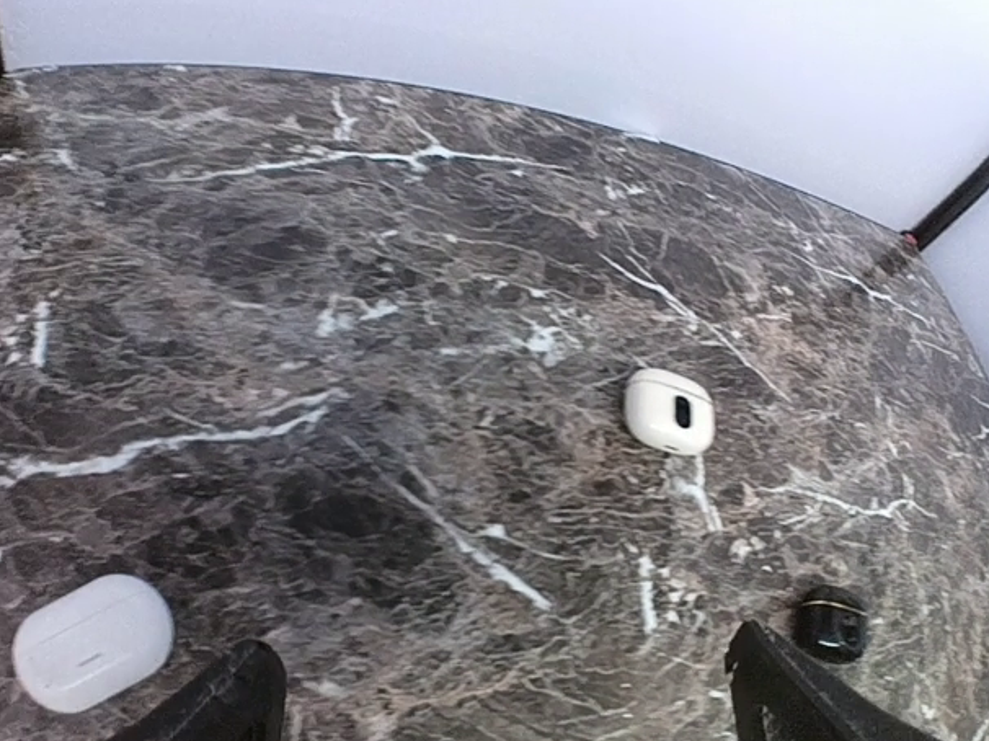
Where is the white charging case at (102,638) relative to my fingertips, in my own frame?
left: 13.9 centimetres, down: 5.6 centimetres and forward: 3.3 centimetres
